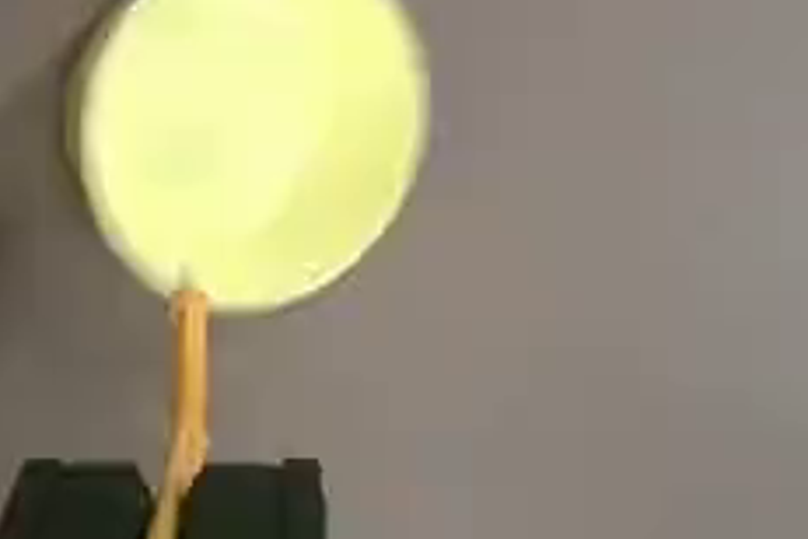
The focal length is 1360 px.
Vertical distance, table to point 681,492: 0.0in
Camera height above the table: 16.2in
